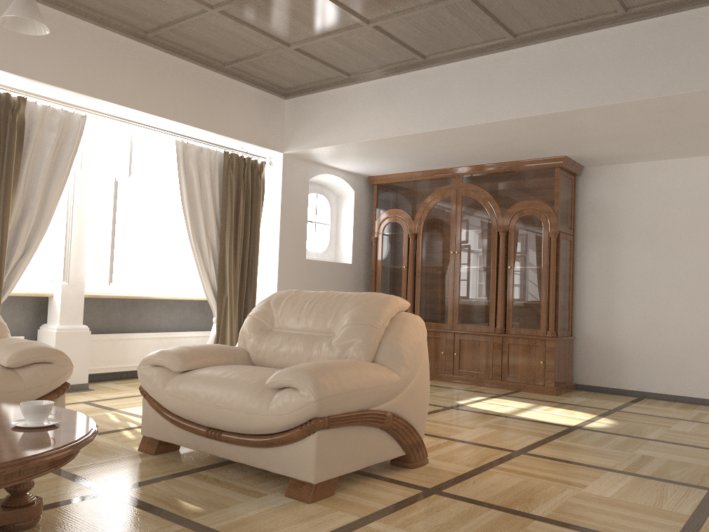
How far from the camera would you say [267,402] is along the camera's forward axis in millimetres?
2756

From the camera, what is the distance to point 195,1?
14.2ft

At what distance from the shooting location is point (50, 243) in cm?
496

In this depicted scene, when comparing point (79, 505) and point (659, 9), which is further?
point (659, 9)

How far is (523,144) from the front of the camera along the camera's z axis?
5.65 m

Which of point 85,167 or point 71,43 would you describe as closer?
point 71,43

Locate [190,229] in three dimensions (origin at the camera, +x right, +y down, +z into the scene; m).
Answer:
(-1.49, -0.33, 5.65)

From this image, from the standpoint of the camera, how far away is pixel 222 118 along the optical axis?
225 inches

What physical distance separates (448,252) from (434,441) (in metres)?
3.23

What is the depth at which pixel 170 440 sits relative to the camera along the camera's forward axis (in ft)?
10.5

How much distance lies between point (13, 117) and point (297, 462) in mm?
3305

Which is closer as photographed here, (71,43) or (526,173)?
(71,43)

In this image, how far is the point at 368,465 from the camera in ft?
9.55

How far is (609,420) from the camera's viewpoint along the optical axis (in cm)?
474

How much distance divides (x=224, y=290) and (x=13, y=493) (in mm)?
3711

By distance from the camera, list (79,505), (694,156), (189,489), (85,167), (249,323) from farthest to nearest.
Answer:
1. (694,156)
2. (85,167)
3. (249,323)
4. (189,489)
5. (79,505)

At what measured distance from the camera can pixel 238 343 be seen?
12.2 feet

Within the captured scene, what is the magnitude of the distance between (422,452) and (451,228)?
12.6 ft

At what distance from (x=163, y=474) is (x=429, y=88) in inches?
149

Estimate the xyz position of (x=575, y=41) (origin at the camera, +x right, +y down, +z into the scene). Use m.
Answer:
(1.63, -1.65, 4.59)

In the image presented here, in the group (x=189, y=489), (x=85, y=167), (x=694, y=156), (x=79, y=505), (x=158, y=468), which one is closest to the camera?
(x=79, y=505)

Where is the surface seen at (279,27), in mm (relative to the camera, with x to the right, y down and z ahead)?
(-577, -1823, 4763)

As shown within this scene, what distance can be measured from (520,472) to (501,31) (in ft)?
10.4
